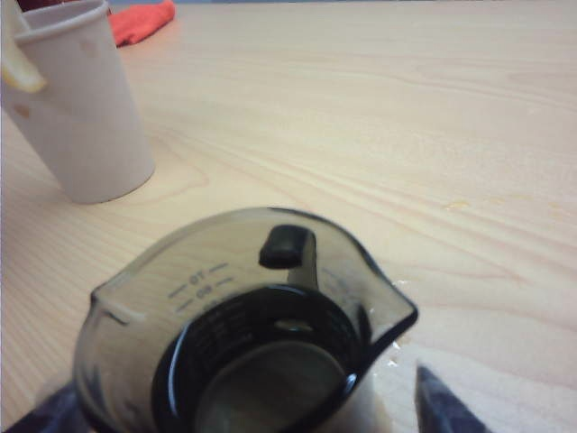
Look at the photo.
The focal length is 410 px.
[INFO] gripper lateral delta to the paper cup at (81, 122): left 99 mm
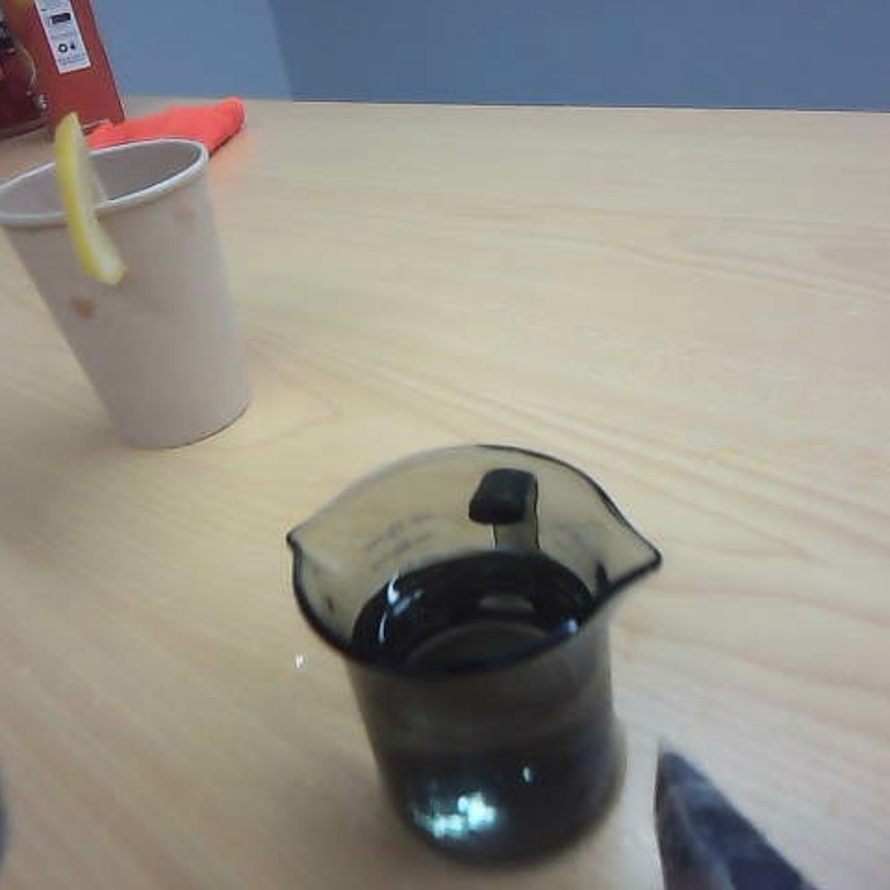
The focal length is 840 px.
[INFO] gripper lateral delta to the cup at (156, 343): left 80 mm
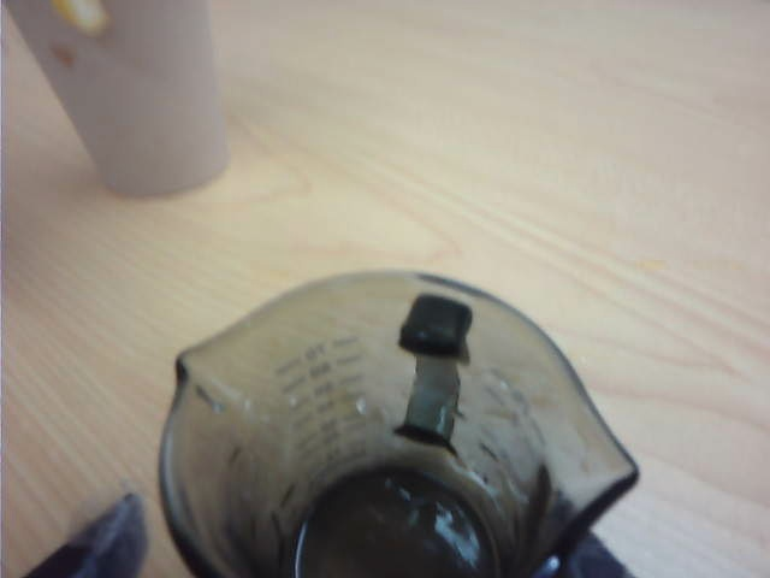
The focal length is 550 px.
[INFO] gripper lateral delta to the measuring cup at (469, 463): right 26 mm
